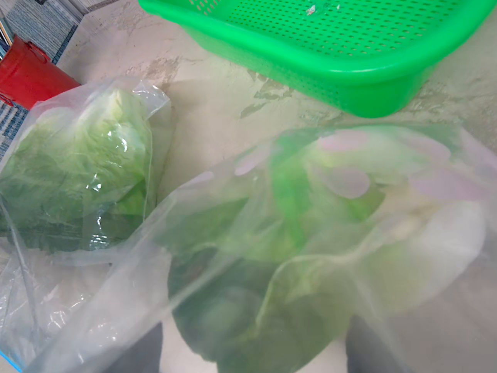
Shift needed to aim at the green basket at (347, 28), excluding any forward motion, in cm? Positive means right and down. [10.2, -10.7]
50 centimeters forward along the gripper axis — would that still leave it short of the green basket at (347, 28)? No.
